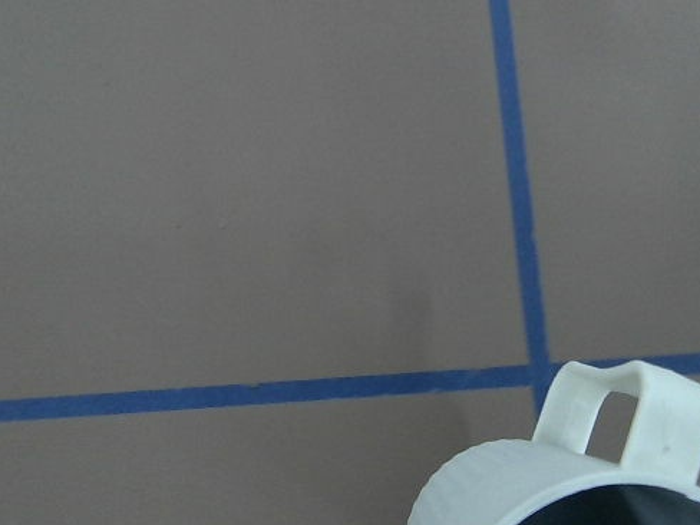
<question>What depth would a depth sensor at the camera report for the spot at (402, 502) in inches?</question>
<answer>Looking through the camera, the spot at (402, 502) is about 11.7 inches away.</answer>
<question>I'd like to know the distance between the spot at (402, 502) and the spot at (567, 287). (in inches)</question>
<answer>The spot at (567, 287) lies at a distance from the spot at (402, 502) of about 5.0 inches.</answer>
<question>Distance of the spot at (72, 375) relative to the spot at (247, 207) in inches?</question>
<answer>In the real scene, the spot at (247, 207) and the spot at (72, 375) are separated by 4.4 inches, point to point.</answer>
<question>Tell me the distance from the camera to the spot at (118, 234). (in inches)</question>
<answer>From the lens, the spot at (118, 234) is about 12.9 inches away.</answer>
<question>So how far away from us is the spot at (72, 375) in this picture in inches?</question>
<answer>In camera coordinates, the spot at (72, 375) has a depth of 12.5 inches.</answer>
